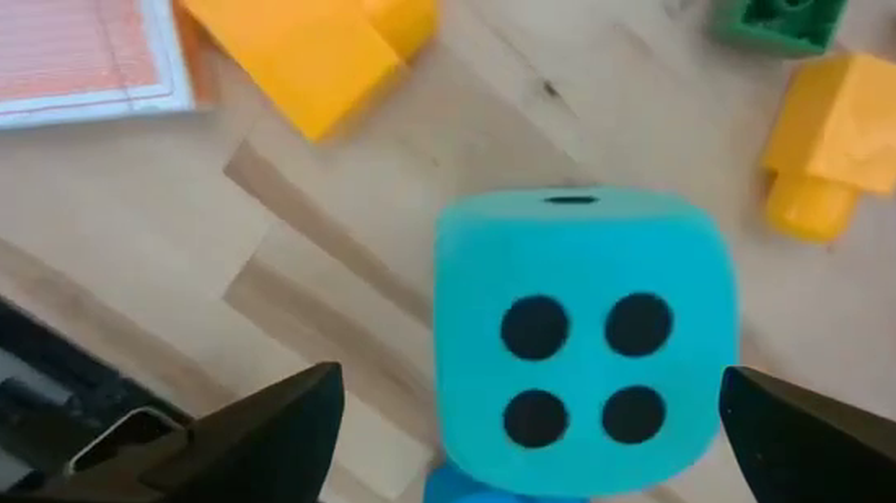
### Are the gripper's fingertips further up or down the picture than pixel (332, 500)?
up

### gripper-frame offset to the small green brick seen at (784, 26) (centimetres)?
8.2 cm to the right, 7.7 cm up, 8.8 cm forward

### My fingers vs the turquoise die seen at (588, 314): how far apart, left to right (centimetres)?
1.4 cm to the right

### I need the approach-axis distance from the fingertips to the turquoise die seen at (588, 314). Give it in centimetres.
2.3 cm

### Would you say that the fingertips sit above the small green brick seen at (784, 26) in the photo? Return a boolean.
false

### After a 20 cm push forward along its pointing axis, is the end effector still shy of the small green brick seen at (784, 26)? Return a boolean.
false

